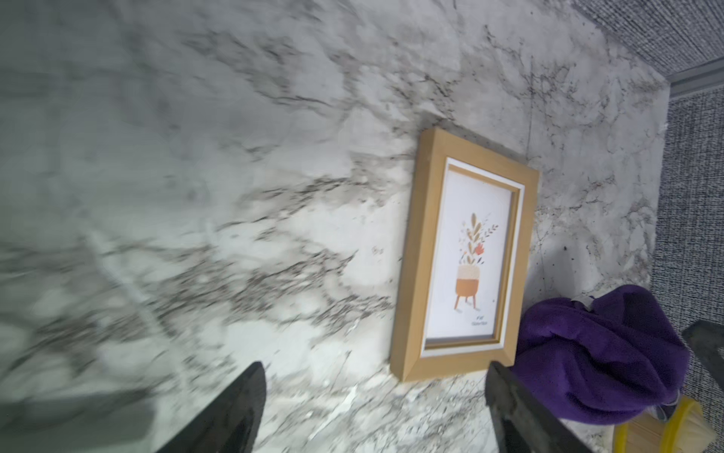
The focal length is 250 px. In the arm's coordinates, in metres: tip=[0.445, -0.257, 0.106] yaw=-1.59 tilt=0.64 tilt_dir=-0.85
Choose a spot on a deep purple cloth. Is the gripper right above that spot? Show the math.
Deep purple cloth: at (602, 362)
Spot straight below the gripper: (303, 298)
Error right in the picture ~ 0.264 m
Error up in the picture ~ -0.079 m
Picture right, in the arm's axes = (cos(yaw), sin(yaw)) = (cos(-1.59), sin(-1.59)) = (-0.019, -1.000)
Picture up, in the arm's axes = (-sin(yaw), cos(yaw)) = (1.000, -0.019)
Move = error right * picture right + error up * picture up = 0.264 * (-0.019, -1.000) + (-0.079) * (1.000, -0.019) = (-0.084, -0.262) m
Target = tip + move = (0.445, -0.257) + (-0.084, -0.262) = (0.361, -0.519) m
Distance to move = sqrt((-0.084)**2 + (-0.262)**2) = 0.275 m
Lined up (within 0.02 m)? 0.275 >= 0.02, so no
